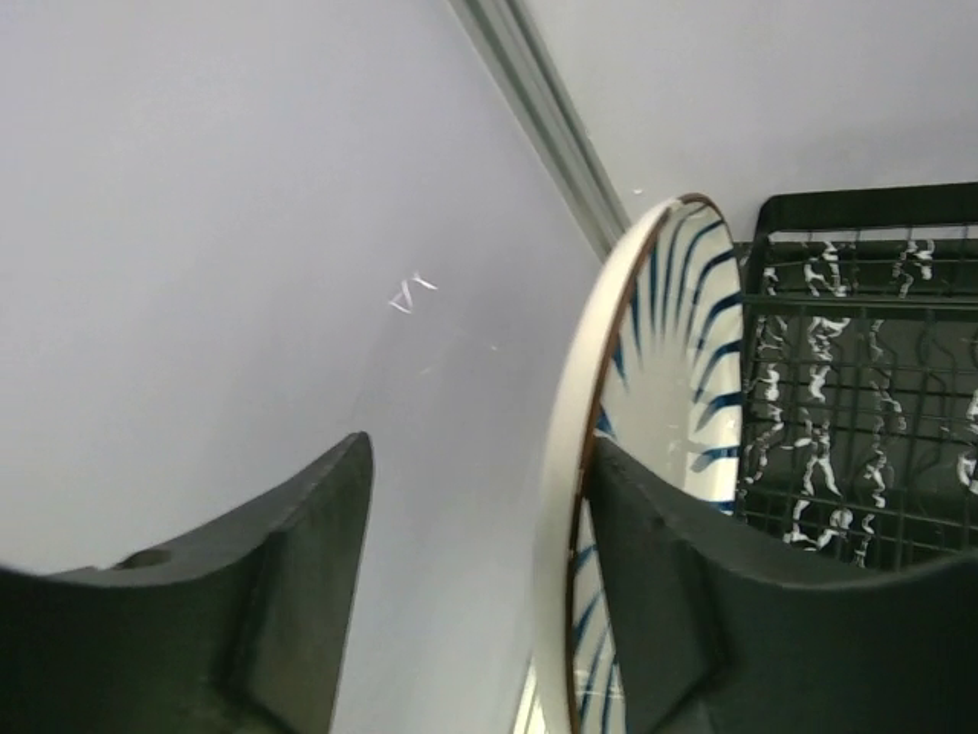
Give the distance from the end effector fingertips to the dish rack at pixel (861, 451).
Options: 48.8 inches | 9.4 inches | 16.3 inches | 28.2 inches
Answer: 16.3 inches
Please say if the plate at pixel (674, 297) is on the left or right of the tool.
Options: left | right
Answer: right
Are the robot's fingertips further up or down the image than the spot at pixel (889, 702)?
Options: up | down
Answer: up
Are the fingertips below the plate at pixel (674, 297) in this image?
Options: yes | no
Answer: yes
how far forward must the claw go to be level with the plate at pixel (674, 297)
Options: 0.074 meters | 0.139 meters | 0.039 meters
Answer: 0.074 meters
